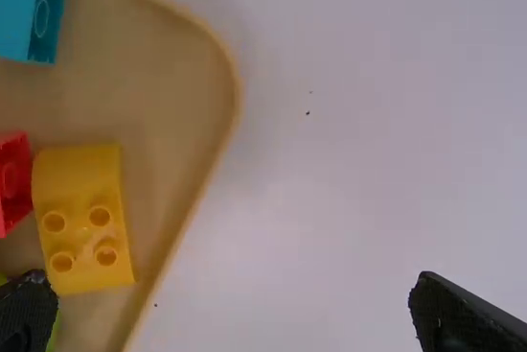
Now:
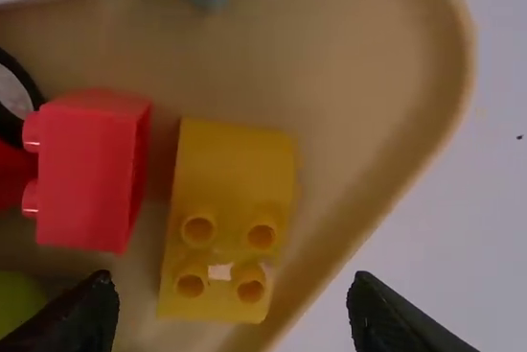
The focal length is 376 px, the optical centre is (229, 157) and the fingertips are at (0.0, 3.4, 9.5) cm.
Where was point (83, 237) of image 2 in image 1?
out of view
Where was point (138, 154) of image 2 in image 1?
[11, 170]
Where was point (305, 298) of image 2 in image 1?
[167, 255]
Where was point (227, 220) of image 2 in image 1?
[73, 211]
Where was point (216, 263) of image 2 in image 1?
[74, 243]
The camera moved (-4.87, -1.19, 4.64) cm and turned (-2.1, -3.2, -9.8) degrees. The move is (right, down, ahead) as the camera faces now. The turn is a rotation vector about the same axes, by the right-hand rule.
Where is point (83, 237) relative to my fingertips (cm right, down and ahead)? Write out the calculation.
Same point in image 1: out of view, so can't triangulate
Depth by eye ≈ 8.3 cm
Right of the camera = (x − centre x) × depth ÷ focal length = (83 − 229) × 8.3 ÷ 376 = -3.2 cm
Down from the camera = (y − centre y) × depth ÷ focal length = (237 − 157) × 8.3 ÷ 376 = 1.8 cm
From the fingertips = (right, down, depth) − fingertips = (-3.2, 1.8, 8.3) − (0.0, 3.4, 9.5) = (-3.2, -1.6, -1.2) cm
Between the fingers? no
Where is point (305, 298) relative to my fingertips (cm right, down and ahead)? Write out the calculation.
Same point in image 1: (167, 255)
Lens distortion: small
Corrected for the turn = (167, 255) rotated by (2.1, 3.2, 9.8) degrees = (174, 230)
Shift in x = 174 − 305 = -131 px
Pixels from centre = 174 − 229 = -55 px
Depth = (focal length × move right − pixels from centre × move ahead) ÷ shift = (376 × (-4.87) − (-55) × 4.64) ÷ (-131) = (-1831.12 − (-255.2)) ÷ (-131) = -1575.92 ÷ (-131) = 12.0 cm
Right of the camera = (x − centre x) × depth ÷ focal length = (305 − 229) × 12.0 ÷ 376 = 2.4 cm
Down from the camera = (y − centre y) × depth ÷ focal length = (298 − 157) × 12.0 ÷ 376 = 4.5 cm
From the fingertips = (right, down, depth) − fingertips = (2.4, 4.5, 12.0) − (0.0, 3.4, 9.5) = (2.4, 1.1, 2.5) cm
Between the fingers? no
